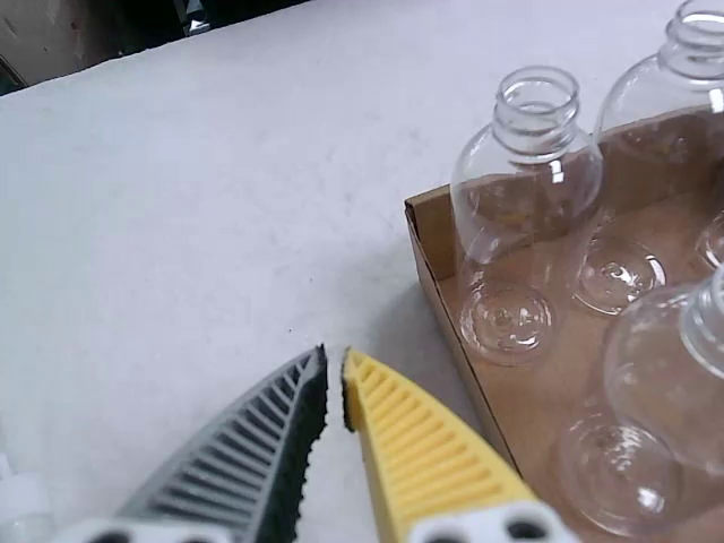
What distance separates the surface at (8, 401) from the surface at (177, 215)? Answer in a sentence.
A straight line from the surface at (8, 401) to the surface at (177, 215) would be 14.9 cm long.
So how far away from us is the surface at (309, 93) in this picture? Answer in a sentence.
Relative to the camera, the surface at (309, 93) sits at a depth of 39.5 cm.
Depth reading at the surface at (287, 137)? Answer in a sentence.
The image puts the surface at (287, 137) at a depth of 37.2 cm.
Of the surface at (8, 401) and the surface at (175, 226), which one is farther from the camera? Answer in a sentence.
Seen from the camera, of the surface at (175, 226) and the surface at (8, 401) the further one is the surface at (175, 226).
Please give distance of the surface at (22, 487) from the surface at (287, 137). Answer in a sentence.
The surface at (287, 137) lies at a distance from the surface at (22, 487) of about 26.3 cm.
Need depth of the surface at (177, 215) from the camera. Answer in a sentence.
The surface at (177, 215) appears at a camera distance of 35.3 cm.
Identify the one closer to the camera: the surface at (218, 146) or the surface at (22, 487). Answer in a sentence.
Looking at the surface at (218, 146) and the surface at (22, 487), what sits nearer the lens is the surface at (22, 487).
